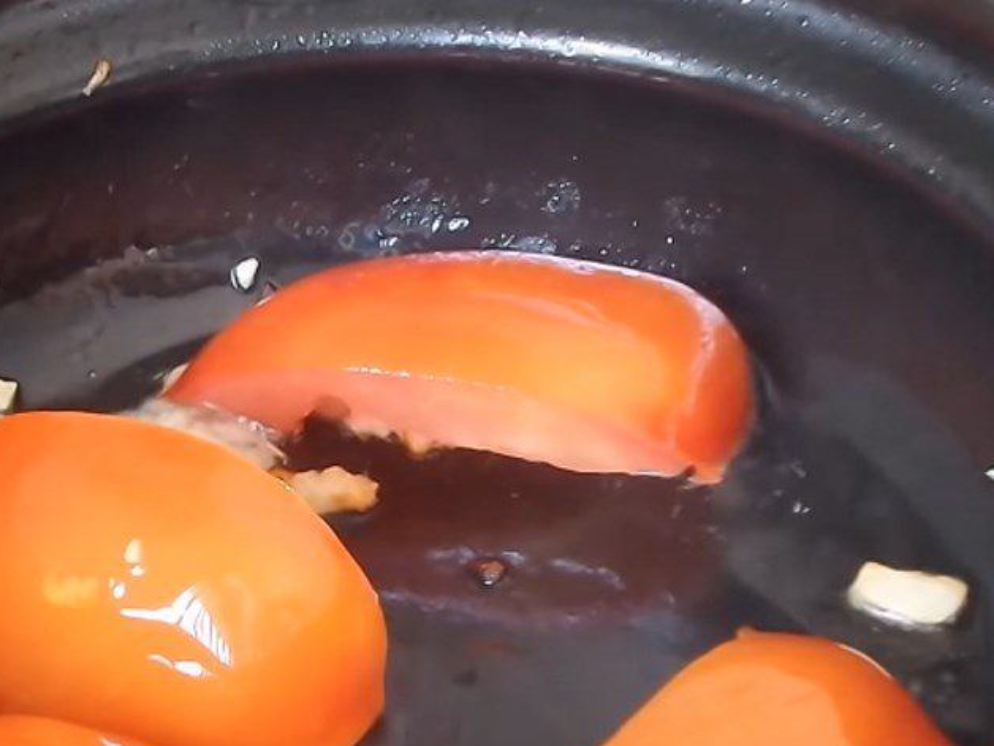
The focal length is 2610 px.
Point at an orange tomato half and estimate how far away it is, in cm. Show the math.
Location: (496, 363)
Opposite edges: (211, 344), (747, 382)
Apparent size = √((747 − 211)² + (382 − 344)²) = 537 px
Physical size ≈ 6.0 cm
Distance from the camera = focal length × physical size / apparent size = 2610 × 6.0 / 537 = 29.2 cm
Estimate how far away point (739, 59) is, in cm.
29.7
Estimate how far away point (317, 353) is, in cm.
29.1
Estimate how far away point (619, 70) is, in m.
0.301
